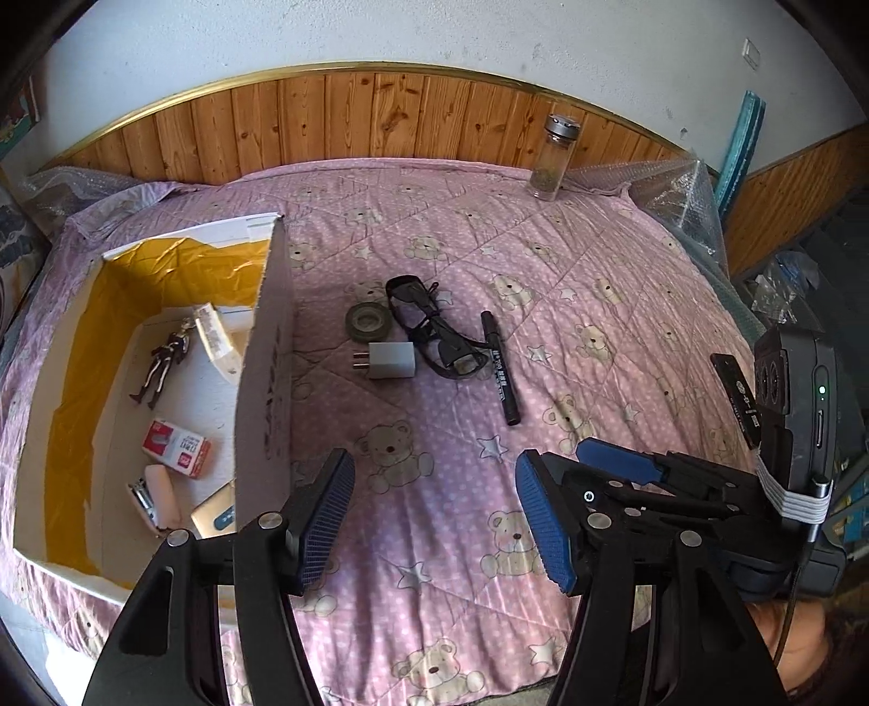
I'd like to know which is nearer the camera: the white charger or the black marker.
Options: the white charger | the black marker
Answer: the white charger
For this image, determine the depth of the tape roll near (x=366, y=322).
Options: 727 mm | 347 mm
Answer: 347 mm
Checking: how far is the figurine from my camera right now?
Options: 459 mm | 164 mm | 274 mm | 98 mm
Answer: 274 mm
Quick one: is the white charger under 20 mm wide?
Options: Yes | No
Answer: No
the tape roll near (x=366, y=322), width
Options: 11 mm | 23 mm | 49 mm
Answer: 49 mm
